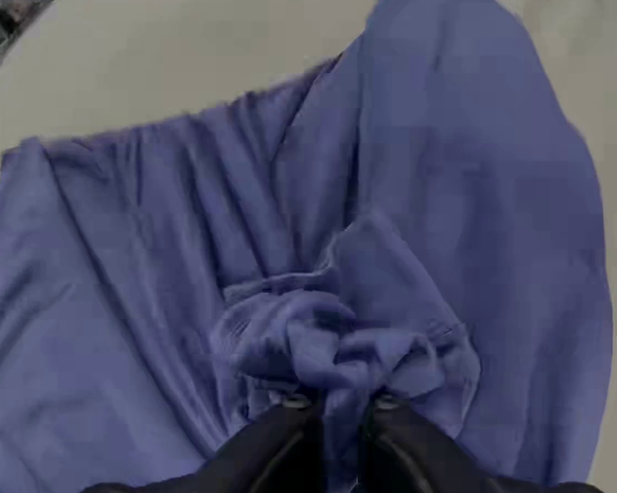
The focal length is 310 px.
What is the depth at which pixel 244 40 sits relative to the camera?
0.182 m

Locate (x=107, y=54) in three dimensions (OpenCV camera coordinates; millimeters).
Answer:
(-209, -193, 237)

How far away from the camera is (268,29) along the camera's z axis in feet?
0.586

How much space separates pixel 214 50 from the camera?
0.185m

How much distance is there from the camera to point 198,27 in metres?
0.203

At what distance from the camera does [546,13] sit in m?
0.143

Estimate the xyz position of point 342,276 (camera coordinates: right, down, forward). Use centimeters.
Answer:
(1.3, 1.1, 11.7)

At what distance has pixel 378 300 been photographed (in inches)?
4.46

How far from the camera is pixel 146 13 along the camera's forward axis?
252mm

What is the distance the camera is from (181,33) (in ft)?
0.675

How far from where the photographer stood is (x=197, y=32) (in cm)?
20.0

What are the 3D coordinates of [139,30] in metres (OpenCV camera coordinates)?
(-0.176, -0.215, 0.237)
